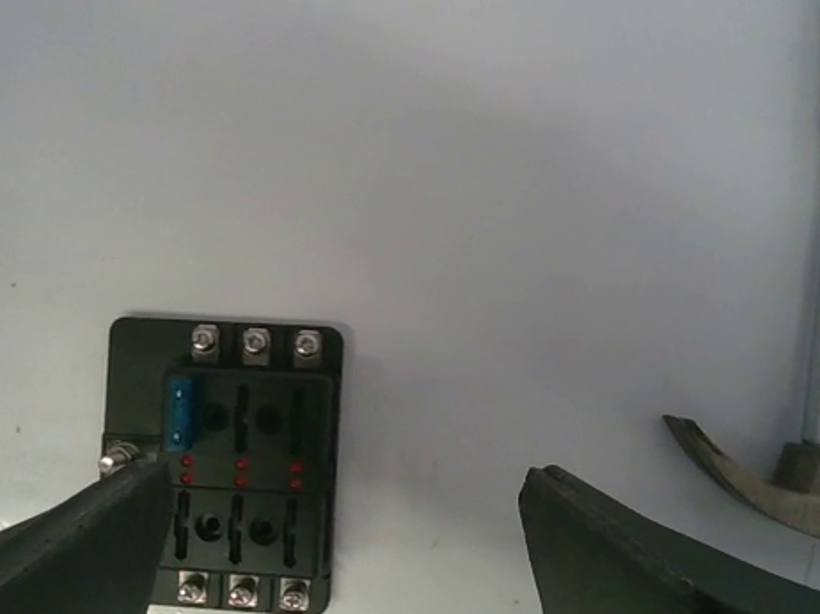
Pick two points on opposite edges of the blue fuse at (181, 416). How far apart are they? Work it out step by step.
True span ≈ 1.9 cm
Endpoints: (181, 378), (181, 449)
Apparent span = 449 − 378 = 71 px
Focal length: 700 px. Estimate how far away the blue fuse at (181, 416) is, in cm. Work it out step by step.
Distance = focal length × true span / apparent span = 700 × 1.9 / 71 = 18.7 cm
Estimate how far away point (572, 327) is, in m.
0.205
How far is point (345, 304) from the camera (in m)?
0.209
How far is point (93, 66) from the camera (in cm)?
21.4
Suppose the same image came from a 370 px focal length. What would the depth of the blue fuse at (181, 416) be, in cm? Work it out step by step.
Distance = focal length × true span / apparent span = 370 × 1.9 / 71 = 9.9 cm
